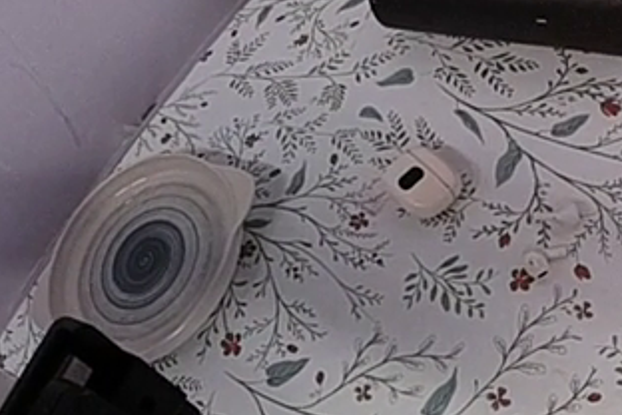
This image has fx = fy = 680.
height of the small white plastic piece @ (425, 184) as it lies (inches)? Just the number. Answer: 1.0
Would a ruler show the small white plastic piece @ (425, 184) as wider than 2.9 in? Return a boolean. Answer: False
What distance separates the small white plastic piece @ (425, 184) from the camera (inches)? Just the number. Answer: 17.9
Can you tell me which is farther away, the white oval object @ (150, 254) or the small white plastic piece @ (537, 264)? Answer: white oval object
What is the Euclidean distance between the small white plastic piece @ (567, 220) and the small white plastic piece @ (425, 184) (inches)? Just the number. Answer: 3.9
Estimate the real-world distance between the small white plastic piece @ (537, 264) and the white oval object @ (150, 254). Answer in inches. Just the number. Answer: 11.9
